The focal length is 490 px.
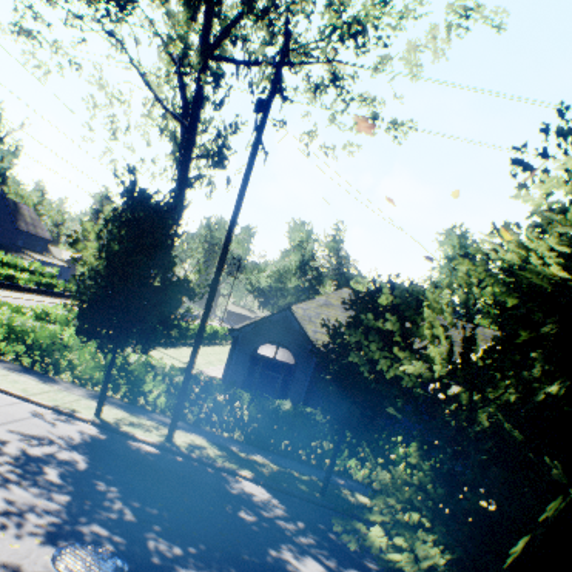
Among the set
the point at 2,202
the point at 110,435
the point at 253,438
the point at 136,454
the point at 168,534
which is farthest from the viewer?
the point at 2,202

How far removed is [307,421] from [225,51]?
57.8 feet

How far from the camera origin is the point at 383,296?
3.91 m

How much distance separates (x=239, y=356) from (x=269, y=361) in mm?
1572

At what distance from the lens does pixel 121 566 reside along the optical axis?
694cm

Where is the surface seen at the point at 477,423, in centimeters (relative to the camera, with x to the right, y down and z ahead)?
(138, 102, 361)

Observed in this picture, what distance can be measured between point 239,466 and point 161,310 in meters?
5.05

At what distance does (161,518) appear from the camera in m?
8.98

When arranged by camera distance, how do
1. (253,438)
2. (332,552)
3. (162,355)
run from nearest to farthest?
(332,552) → (253,438) → (162,355)

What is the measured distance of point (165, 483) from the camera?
35.6 feet

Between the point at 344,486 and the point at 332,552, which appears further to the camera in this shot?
the point at 344,486

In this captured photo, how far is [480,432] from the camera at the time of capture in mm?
3649

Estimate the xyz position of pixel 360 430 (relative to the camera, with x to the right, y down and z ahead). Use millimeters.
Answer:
(2016, 4091, 13455)

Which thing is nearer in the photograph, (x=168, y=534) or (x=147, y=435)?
(x=168, y=534)

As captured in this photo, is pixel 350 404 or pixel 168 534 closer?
pixel 168 534

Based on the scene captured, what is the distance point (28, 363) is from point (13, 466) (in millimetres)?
8737

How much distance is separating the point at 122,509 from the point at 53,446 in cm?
318

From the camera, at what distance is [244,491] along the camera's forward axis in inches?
473

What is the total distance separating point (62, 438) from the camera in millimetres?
11603

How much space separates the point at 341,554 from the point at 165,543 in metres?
4.05

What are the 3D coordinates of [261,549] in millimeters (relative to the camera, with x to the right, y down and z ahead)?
(-487, 5191, 9044)

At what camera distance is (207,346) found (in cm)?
5175

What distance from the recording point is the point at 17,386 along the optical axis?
573 inches
